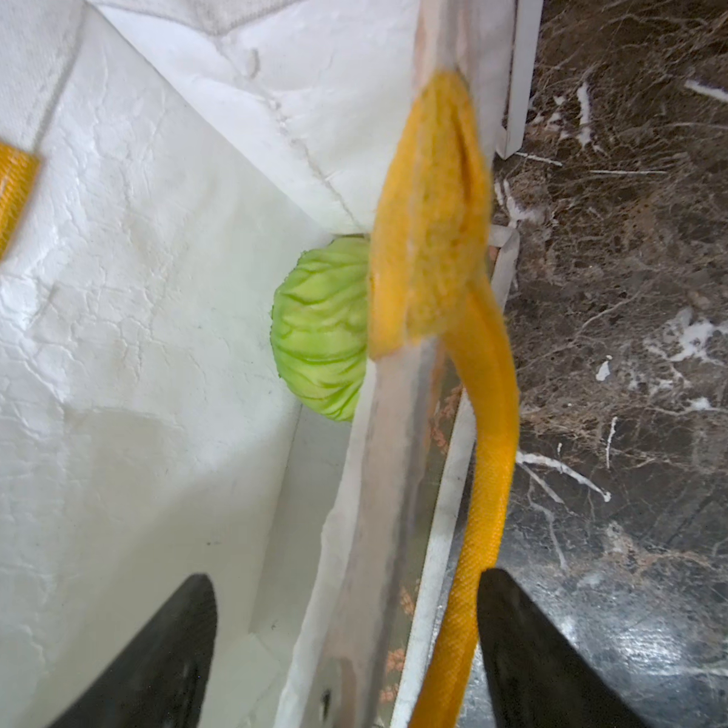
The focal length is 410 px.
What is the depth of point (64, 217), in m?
0.160
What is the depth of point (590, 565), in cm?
23.5
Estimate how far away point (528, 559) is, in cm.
24.5
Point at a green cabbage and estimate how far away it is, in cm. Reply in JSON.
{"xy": [320, 328], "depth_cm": 20.2}
